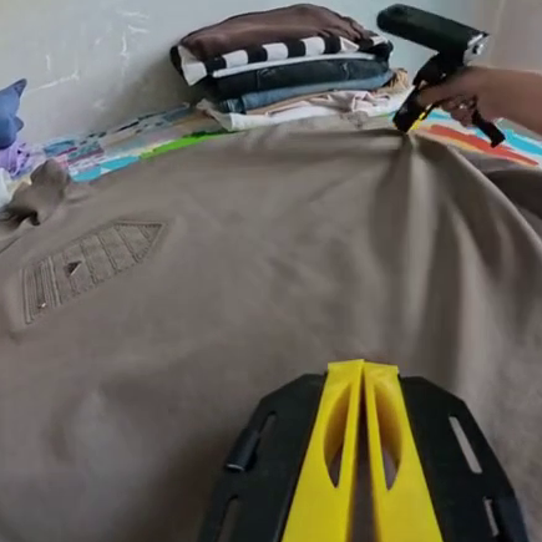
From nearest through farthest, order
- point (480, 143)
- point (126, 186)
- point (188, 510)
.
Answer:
point (188, 510), point (126, 186), point (480, 143)

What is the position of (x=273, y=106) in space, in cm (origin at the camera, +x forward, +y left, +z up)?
(73.2, 1.1, 34.9)

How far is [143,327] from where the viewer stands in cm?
26.7

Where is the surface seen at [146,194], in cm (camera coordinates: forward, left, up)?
(47.7, 17.0, 10.6)

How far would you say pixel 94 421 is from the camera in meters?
0.201

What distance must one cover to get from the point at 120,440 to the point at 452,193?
41.9cm

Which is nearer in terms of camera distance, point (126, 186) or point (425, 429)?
point (425, 429)

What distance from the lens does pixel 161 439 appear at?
0.186 metres

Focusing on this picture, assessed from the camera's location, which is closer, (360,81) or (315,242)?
(315,242)

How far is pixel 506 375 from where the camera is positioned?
188mm

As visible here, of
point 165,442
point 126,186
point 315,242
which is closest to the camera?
point 165,442

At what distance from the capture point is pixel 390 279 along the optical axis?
0.919 ft

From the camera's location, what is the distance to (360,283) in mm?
279

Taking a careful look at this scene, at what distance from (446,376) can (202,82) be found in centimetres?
70.7

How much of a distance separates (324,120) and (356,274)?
543 mm

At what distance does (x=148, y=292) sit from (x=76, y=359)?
0.269ft

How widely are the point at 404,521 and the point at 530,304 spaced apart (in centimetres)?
26.0

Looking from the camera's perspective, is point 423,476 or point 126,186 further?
point 126,186

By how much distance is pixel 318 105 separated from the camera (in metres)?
0.749

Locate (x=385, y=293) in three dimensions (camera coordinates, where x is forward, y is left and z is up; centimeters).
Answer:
(26.6, -8.9, -1.6)

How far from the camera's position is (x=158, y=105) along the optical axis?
976 millimetres

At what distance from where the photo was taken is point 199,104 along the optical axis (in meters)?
0.954

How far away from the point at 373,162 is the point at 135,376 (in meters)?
0.430
